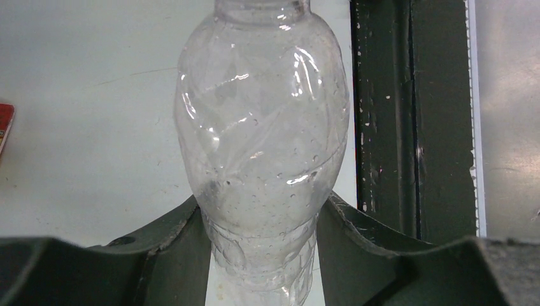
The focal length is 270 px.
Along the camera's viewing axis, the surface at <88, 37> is 366 mm out.
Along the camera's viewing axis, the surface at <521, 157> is 292 mm out.
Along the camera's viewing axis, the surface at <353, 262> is 73 mm out.
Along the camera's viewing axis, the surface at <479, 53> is 302 mm out.
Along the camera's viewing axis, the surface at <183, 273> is 90 mm out.
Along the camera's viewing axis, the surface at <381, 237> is 76 mm out.
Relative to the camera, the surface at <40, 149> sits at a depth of 369 mm.
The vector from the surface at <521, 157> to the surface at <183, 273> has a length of 362 mm.
